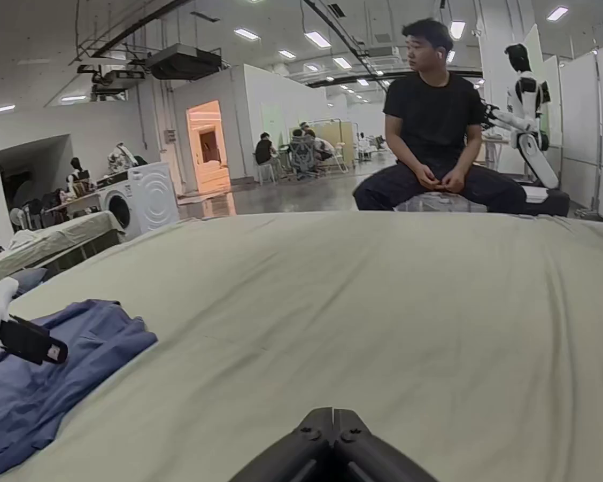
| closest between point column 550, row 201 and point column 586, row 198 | Point column 550, row 201. |
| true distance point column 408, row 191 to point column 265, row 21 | 22.6 ft. |
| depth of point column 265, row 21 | 19.6 ft. |
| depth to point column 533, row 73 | 5.7 ft. |
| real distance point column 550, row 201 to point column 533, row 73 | 3.5 ft. |
